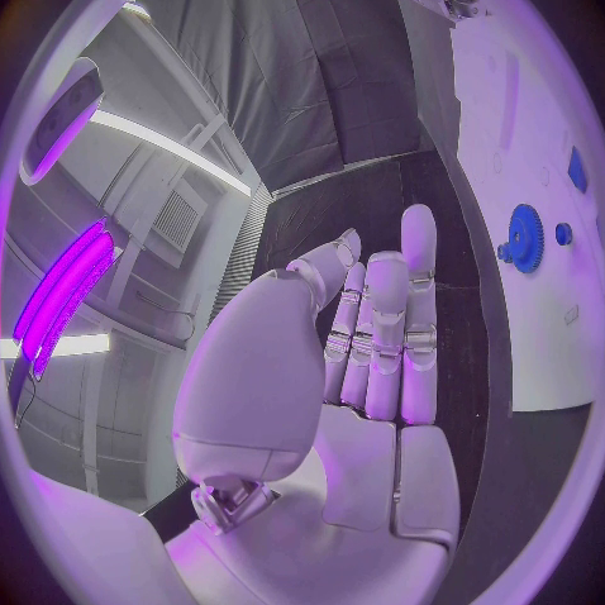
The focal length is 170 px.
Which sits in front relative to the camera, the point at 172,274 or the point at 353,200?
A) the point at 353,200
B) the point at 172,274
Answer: A
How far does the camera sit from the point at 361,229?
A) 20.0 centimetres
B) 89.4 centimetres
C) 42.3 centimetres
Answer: B
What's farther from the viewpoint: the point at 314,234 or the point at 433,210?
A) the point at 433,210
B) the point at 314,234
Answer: B
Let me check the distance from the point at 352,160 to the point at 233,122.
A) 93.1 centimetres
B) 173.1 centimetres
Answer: A
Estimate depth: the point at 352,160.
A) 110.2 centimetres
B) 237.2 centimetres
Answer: A
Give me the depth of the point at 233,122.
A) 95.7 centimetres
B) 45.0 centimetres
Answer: A
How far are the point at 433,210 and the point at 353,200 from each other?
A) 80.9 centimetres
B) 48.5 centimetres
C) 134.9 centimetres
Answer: B
